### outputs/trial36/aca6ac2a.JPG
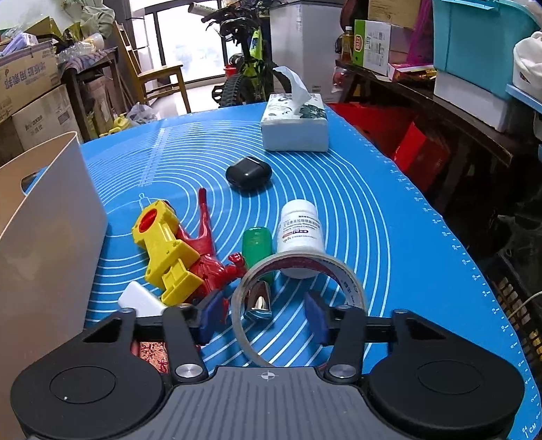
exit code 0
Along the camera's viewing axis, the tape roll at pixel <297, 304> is 19 cm out.
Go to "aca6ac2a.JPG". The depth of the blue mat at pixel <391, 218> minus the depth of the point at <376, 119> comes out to -66 cm.
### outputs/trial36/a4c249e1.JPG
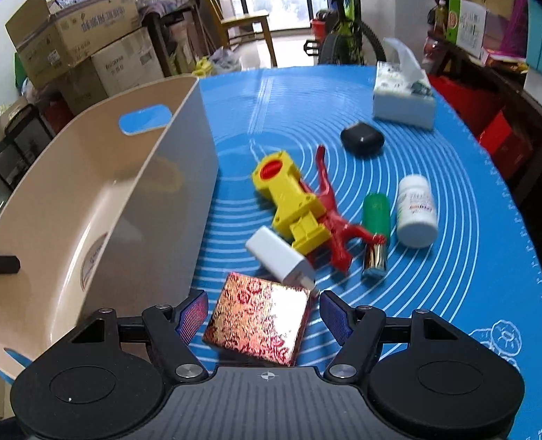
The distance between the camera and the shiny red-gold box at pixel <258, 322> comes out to 15 cm.
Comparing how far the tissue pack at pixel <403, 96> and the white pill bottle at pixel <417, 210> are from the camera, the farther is the tissue pack.
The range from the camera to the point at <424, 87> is 29 cm.
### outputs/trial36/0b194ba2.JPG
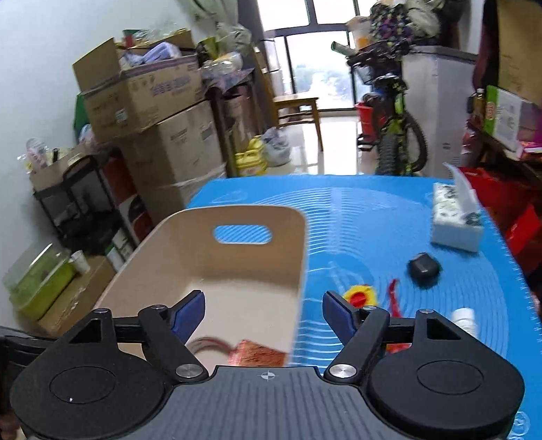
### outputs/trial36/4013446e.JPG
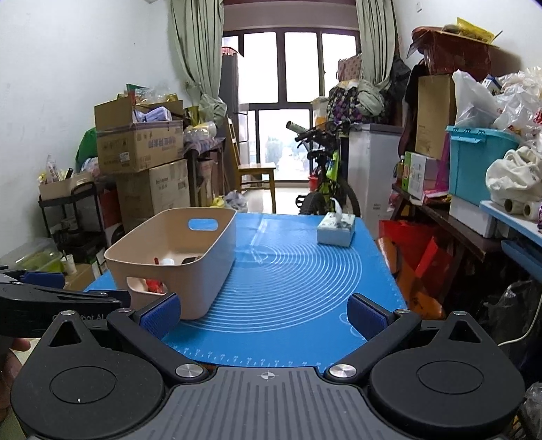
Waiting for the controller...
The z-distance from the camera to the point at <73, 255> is 104 cm.
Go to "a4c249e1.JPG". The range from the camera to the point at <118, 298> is 11 cm.
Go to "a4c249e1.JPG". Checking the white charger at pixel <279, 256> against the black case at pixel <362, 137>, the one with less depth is the white charger.
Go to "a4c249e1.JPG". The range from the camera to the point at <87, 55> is 59 cm.
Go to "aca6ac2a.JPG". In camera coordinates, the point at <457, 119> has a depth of 52 cm.
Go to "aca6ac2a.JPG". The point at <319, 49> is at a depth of 116 cm.
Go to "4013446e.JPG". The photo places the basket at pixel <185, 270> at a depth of 37 cm.
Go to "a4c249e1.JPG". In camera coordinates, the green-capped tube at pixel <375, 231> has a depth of 20 cm.
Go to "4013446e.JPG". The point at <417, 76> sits 108 cm from the camera.
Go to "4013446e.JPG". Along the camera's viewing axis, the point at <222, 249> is 49 cm out.
